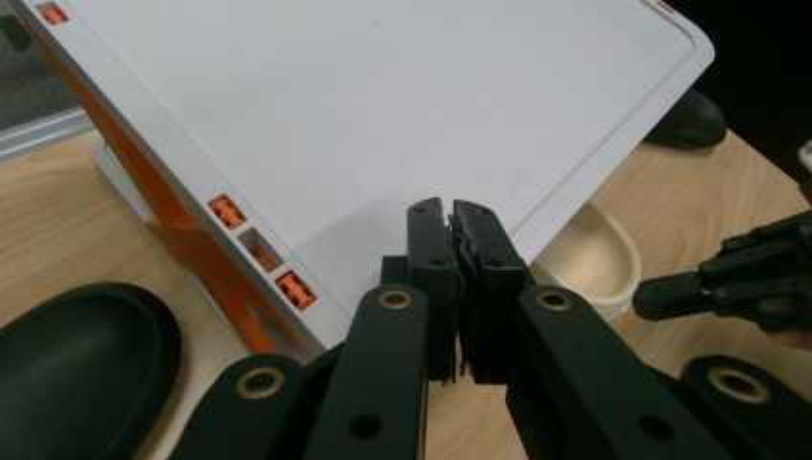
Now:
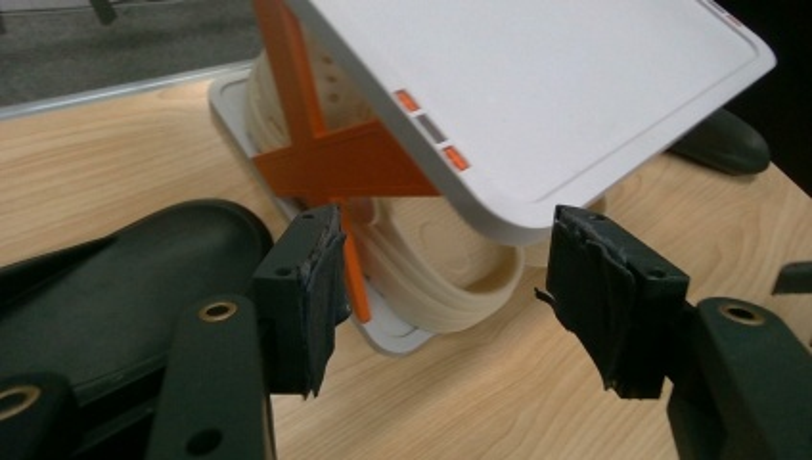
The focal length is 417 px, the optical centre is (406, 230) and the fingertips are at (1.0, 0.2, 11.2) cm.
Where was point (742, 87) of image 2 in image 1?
[678, 93]
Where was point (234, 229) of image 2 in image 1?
[125, 318]
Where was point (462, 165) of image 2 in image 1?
[304, 299]
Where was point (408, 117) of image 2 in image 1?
[229, 237]
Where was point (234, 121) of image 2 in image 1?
[121, 182]
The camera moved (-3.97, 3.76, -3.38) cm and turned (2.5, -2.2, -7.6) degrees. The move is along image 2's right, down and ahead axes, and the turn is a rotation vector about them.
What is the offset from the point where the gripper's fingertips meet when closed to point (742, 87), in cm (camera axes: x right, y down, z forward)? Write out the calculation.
Match in image 1: (678, 93)
Lens distortion: small
Without the rotation = (678, 93) rotated by (-2.5, 2.2, 7.6) degrees = (713, 148)
Parallax in y = 148 - 87 = 61 px
Pixels from centre = 148 - 230 = -82 px
Depth = (focal length × move down - pixels from centre × move ahead) / parallax = (417 × 3.76 - (-82) × (-3.38)) / 61 = (1567.92 - 277.16) / 61 = 1290.76 / 61 = 21.2 cm
Right of the camera ≈ 17.3 cm
Down from the camera ≈ -7.3 cm
Offset = (right, down, depth) - fingertips = (17.3, -7.3, 21.2) - (1.0, 0.2, 11.2) = (16.3, -7.5, 10.0) cm
Between the fingers? no
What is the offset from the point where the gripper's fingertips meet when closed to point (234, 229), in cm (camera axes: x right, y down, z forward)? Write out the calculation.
Match in image 1: (125, 318)
Lens distortion: small
Without the rotation = (125, 318) rotated by (-2.5, 2.2, 7.6) degrees = (135, 298)
Parallax in x = 135 - 234 = -99 px
Pixels from centre = 135 - 406 = -271 px
Depth = (focal length × move right - pixels from centre × move ahead) / parallax = (417 × (-3.97) - (-271) × (-3.38)) / (-99) = (-1655.49 - 915.98) / (-99) = -2571.47 / (-99) = 26.0 cm
Right of the camera = (x - centre x) × depth / focal length = (234 - 406) × 26.0 / 417 = -10.7 cm
Down from the camera = (y - centre y) × depth / focal length = (229 - 230) × 26.0 / 417 = -0.1 cm
Offset = (right, down, depth) - fingertips = (-10.7, -0.1, 26.0) - (1.0, 0.2, 11.2) = (-11.7, -0.3, 14.8) cm
Between the fingers? no
